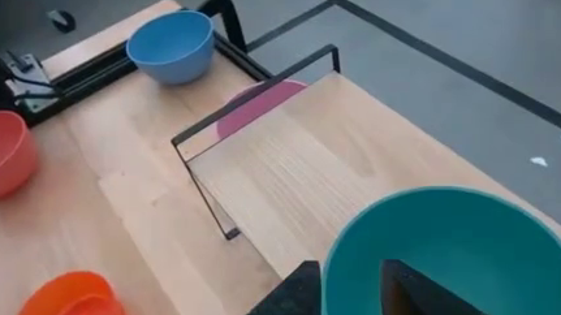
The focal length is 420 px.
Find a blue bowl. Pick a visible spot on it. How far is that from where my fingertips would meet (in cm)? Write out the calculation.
Where the fingertips would meet: at (348, 276), depth: about 10.9 cm
Blue bowl: at (171, 43), depth: about 75.4 cm
Ahead = object depth - fingertip depth = 75.4 - 10.9 = 64.5 cm
Right of the fingertips: about -25.6 cm
Down from the fingertips: about -30.8 cm
Straight-line distance = sqrt(ahead^2 + right^2 + down^2) = sqrt(64.5^2 + (-25.6)^2 + (-30.8)^2) = 75.9 cm
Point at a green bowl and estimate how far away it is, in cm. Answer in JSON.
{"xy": [460, 234], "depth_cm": 28.4}
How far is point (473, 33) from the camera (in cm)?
203.2
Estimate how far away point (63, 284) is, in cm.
49.8
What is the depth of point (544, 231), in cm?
25.2
